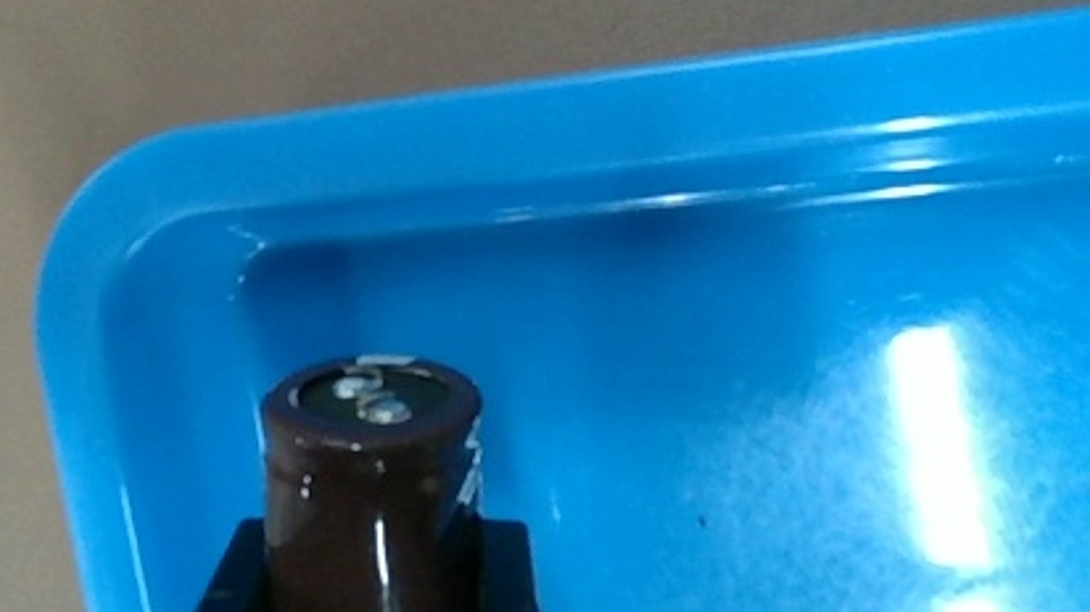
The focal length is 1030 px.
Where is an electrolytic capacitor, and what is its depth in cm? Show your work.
Position in the image: (365, 602)
Edge pixels: (269, 600), (480, 597)
Size in pixels = √((480 − 269)² + (600 − 597)²) = 211 px
Real size ≈ 2.8 cm
Depth = focal length × real size ÷ size in pixels = 1030 × 2.8 ÷ 211 = 13.7 cm
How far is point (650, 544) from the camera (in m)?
0.180
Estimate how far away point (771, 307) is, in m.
0.168
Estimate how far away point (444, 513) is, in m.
0.129
